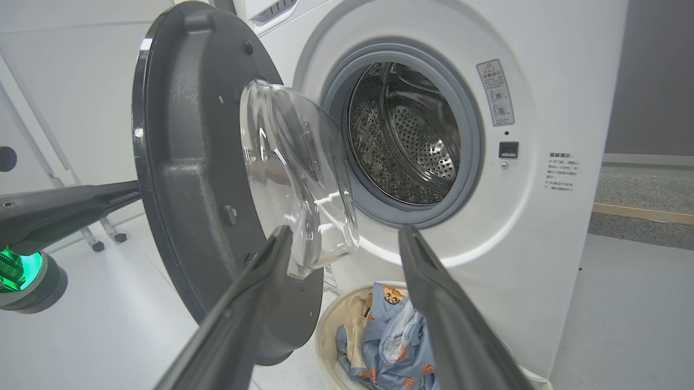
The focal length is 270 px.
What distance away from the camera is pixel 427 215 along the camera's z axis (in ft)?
1.593

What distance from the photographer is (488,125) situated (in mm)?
355

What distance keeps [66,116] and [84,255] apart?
0.783 m

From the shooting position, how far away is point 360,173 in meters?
0.626

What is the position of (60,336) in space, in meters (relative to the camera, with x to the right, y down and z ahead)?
(-0.975, 0.497, 0.854)

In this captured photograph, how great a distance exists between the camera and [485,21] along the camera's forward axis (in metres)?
0.297

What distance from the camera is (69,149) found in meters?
1.436

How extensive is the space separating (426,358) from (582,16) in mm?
455

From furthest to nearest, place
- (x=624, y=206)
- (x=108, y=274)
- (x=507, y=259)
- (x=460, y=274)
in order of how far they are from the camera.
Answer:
(x=108, y=274), (x=624, y=206), (x=460, y=274), (x=507, y=259)

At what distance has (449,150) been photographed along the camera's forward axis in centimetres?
73.5

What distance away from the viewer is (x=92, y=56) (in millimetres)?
1437

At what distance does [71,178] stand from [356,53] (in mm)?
1882

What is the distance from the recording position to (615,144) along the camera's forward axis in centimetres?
95.0

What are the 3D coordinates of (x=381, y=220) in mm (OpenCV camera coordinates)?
(82, 61, 571)

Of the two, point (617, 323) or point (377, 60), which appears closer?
point (377, 60)

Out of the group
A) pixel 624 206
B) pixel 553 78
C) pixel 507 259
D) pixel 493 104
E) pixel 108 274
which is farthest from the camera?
pixel 108 274

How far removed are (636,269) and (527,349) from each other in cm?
55.5

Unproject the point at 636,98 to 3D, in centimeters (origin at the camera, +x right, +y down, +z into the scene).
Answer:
(102.6, -32.9, 86.5)

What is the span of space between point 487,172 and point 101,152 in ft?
6.728

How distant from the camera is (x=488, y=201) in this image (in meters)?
0.397

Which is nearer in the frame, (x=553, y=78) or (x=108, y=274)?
(x=553, y=78)

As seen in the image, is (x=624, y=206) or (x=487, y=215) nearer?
(x=487, y=215)

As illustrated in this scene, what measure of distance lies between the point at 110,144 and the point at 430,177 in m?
1.883
